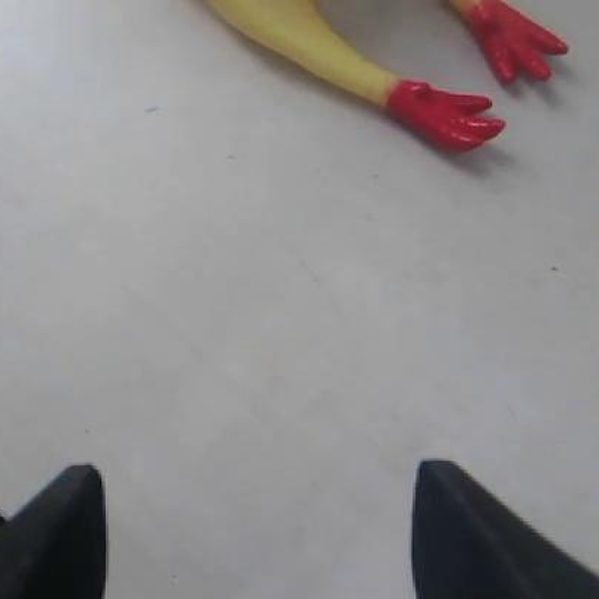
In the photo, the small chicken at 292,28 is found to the right of the gripper.
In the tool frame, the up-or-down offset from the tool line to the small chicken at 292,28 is 80mm up.
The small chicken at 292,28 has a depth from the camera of 300mm.
